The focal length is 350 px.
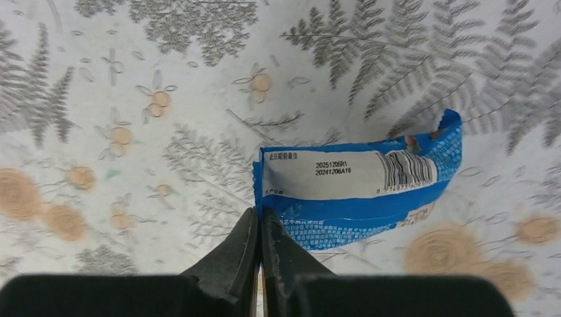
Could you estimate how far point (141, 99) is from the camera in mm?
206

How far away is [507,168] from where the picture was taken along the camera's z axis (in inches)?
7.85

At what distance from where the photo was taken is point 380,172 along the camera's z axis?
0.16 m

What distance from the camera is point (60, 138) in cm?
21.7

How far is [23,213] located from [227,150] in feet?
0.53

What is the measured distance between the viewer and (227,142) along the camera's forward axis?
209 millimetres

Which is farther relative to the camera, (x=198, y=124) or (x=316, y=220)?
(x=198, y=124)

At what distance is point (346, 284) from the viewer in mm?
33

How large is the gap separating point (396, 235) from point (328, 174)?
0.09 m

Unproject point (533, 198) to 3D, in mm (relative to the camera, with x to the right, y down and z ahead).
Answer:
(144, 23, 203)

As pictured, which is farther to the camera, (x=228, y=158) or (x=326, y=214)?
(x=228, y=158)

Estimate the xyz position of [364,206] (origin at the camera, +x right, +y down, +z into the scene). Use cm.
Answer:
(3.7, 2.2, 15.8)

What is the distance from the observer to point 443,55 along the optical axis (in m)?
0.19

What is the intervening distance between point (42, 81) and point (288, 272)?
0.21 metres

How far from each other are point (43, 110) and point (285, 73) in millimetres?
155

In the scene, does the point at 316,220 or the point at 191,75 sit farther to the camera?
the point at 191,75

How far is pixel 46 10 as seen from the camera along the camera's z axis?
0.20 m

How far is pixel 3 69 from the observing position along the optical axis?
208mm

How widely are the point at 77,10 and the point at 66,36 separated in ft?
0.06

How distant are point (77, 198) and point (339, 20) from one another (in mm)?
202

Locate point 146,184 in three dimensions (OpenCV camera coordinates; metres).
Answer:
(-0.088, 0.017, 0.221)
